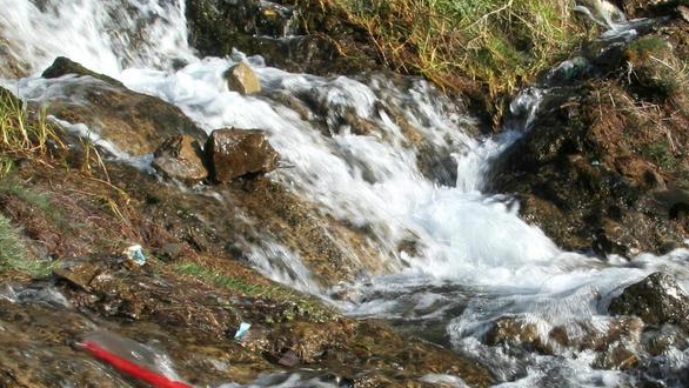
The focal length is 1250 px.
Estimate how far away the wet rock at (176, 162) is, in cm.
560.9
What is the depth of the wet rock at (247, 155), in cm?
575.0
